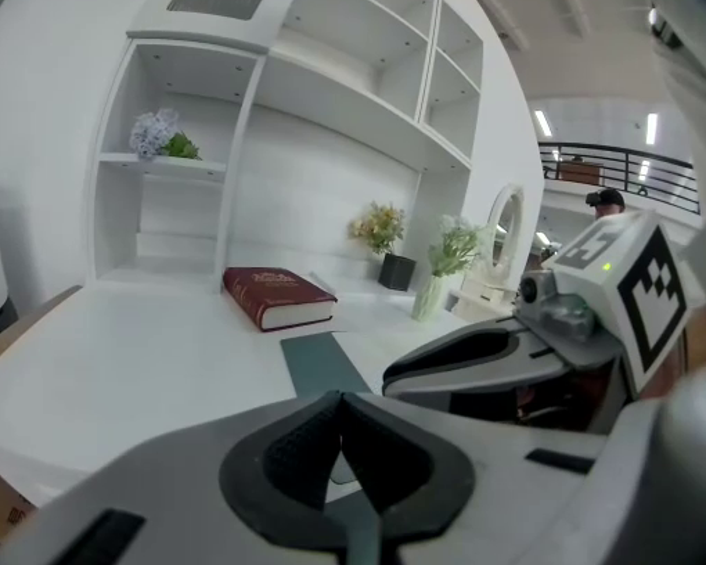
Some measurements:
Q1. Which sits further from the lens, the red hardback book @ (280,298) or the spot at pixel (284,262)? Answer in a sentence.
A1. From the camera's viewpoint, the farther of the spot at pixel (284,262) and the red hardback book @ (280,298) is the spot at pixel (284,262).

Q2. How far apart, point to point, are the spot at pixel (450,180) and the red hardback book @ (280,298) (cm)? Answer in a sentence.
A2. The real-world distance between the spot at pixel (450,180) and the red hardback book @ (280,298) is approximately 74.9 cm.

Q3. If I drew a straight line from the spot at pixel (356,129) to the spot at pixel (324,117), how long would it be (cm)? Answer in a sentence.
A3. The spot at pixel (324,117) lies at a distance from the spot at pixel (356,129) of about 10.8 cm.

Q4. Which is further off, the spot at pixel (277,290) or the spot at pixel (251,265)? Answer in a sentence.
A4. Between the spot at pixel (277,290) and the spot at pixel (251,265), the object deeper in the scene is the spot at pixel (251,265).

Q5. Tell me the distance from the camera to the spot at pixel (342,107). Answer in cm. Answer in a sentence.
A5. The camera's distance to the spot at pixel (342,107) comes out to 46.5 cm.

